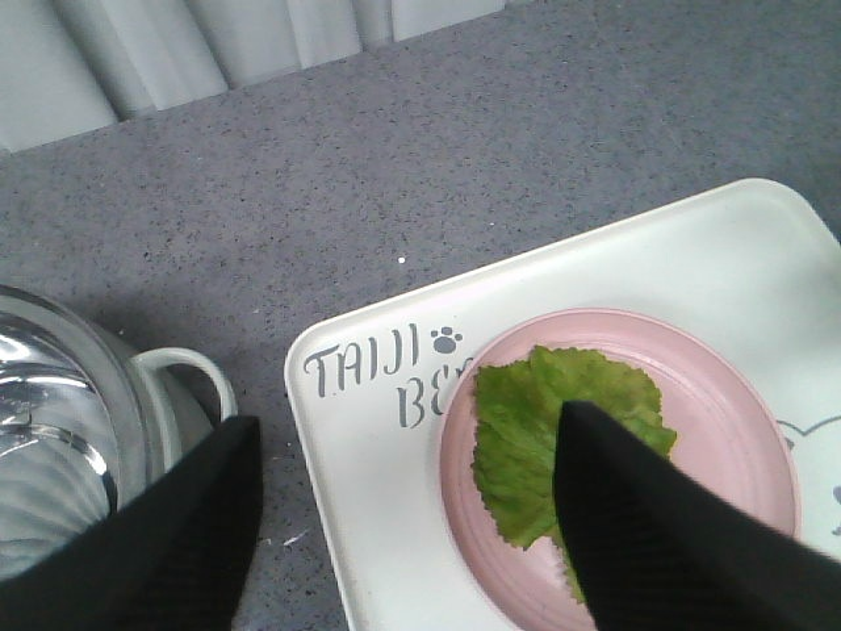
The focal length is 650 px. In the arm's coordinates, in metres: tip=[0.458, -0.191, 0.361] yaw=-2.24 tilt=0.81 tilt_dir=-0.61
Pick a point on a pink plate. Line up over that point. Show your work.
Pink plate: pixel (731, 447)
Spot straight below the gripper: (424, 545)
Gap right in the image: about 0.186 m
Gap up in the image: about 0.054 m
Image right, in the arm's axes = (cos(yaw), sin(yaw)) = (cos(-2.24), sin(-2.24)) = (-0.620, -0.784)
Image up, in the arm's axes = (-sin(yaw), cos(yaw)) = (0.784, -0.620)
Move = gap right * image right + gap up * image up = 0.186 * (-0.620, -0.784) + 0.054 * (0.784, -0.620) = (-0.073, -0.179) m
Goal = tip + move = (0.458, -0.191) + (-0.073, -0.179) = (0.385, -0.370) m
Distance to move = sqrt((-0.073)^2 + (-0.179)^2) = 0.193 m
Lined up before the move (within 0.02 m)? 0.193 >= 0.02, so no
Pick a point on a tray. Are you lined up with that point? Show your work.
Tray: pixel (733, 263)
Spot straight below the gripper: (424, 545)
Gap right in the image: about 0.213 m
Gap up in the image: about 0.177 m
Image right, in the arm's axes = (cos(yaw), sin(yaw)) = (cos(-2.24), sin(-2.24)) = (-0.620, -0.784)
Image up, in the arm's axes = (-sin(yaw), cos(yaw)) = (0.784, -0.620)
Move = gap right * image right + gap up * image up = 0.213 * (-0.620, -0.784) + 0.177 * (0.784, -0.620) = (0.007, -0.277) m
Goal = tip + move = (0.458, -0.191) + (0.007, -0.277) = (0.465, -0.468) m
Distance to move = sqrt(0.007^2 + (-0.277)^2) = 0.277 m
Lined up (within 0.02 m)? 0.277 >= 0.02, so no
